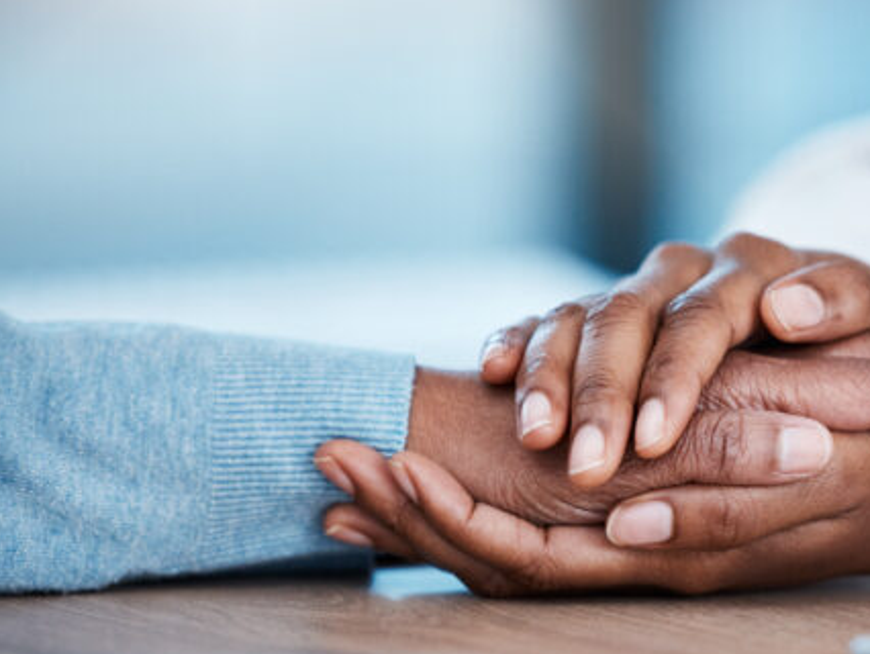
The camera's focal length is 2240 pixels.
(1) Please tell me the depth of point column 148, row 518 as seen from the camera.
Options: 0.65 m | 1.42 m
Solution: 0.65 m
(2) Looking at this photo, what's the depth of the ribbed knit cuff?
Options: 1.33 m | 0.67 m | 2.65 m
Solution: 0.67 m
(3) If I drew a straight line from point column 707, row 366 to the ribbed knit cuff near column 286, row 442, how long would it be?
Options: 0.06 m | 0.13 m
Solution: 0.13 m
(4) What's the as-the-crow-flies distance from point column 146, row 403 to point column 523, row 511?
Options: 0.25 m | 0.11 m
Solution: 0.11 m
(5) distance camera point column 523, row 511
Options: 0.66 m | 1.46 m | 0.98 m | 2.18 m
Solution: 0.66 m
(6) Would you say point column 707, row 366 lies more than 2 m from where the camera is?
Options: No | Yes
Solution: No
